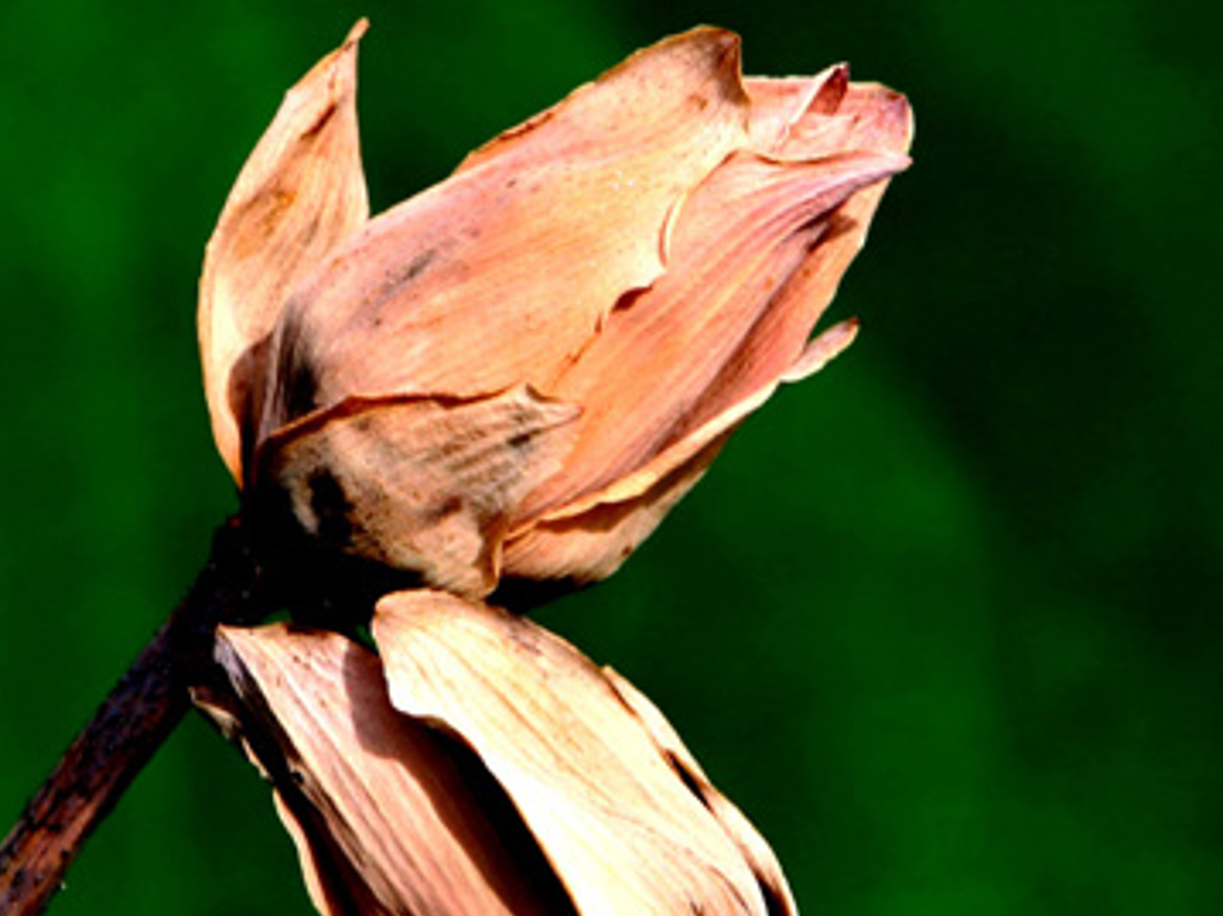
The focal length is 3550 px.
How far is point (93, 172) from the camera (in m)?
0.56
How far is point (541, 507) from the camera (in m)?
0.43
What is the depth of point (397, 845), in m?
0.42
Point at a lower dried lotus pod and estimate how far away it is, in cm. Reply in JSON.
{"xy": [510, 907], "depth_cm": 41.8}
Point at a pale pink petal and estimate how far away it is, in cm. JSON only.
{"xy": [599, 825], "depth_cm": 41.7}
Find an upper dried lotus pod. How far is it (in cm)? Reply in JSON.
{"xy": [534, 309], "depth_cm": 42.8}
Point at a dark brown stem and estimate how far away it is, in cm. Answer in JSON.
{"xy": [76, 808], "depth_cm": 43.6}
